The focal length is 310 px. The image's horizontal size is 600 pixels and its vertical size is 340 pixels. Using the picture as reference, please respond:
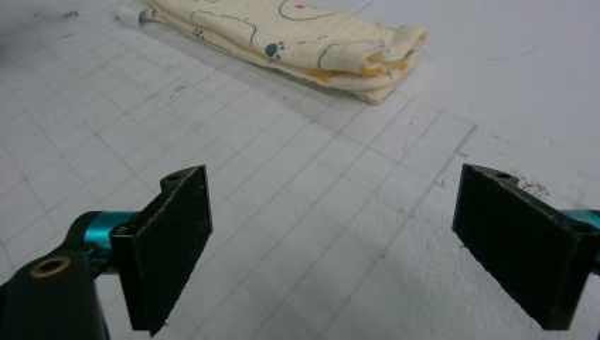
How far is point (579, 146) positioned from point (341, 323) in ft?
0.474

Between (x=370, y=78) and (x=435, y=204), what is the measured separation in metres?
0.080

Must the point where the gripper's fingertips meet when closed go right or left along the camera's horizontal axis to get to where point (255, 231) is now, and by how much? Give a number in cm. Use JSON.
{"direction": "left", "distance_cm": 3.0}

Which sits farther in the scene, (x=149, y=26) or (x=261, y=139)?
(x=149, y=26)

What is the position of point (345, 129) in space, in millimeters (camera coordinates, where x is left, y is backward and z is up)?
(-27, -179, 23)

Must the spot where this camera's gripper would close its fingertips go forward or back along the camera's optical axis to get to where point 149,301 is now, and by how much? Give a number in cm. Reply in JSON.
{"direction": "back", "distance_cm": 4.6}

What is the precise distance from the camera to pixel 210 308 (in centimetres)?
12.7

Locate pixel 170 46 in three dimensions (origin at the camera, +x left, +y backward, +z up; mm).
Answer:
(114, -270, 109)

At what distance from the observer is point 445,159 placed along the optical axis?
0.157 m

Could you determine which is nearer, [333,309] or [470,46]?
[333,309]

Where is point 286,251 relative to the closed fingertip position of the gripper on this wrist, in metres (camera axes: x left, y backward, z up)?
(0.015, -0.026, -0.030)

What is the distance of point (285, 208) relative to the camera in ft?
0.498

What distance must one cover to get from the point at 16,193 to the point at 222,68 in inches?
6.05

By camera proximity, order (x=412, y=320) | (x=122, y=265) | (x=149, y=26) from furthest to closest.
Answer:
(x=149, y=26) → (x=412, y=320) → (x=122, y=265)

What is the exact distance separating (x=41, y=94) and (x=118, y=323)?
0.222 metres

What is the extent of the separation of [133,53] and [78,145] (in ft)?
0.361

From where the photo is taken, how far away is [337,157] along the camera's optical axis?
0.167 metres

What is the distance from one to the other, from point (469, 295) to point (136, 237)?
0.117 m

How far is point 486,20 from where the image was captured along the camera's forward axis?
0.749 ft

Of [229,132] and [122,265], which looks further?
[229,132]

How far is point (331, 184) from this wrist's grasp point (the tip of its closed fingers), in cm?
4.5

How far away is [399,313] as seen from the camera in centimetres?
11.6

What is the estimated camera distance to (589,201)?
133 millimetres

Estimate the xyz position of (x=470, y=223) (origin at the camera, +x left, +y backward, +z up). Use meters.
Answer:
(-0.051, -0.092, -0.016)

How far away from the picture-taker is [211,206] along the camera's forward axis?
159mm

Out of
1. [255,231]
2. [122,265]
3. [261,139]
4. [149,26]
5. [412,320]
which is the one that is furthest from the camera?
[149,26]

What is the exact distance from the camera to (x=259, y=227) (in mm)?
147
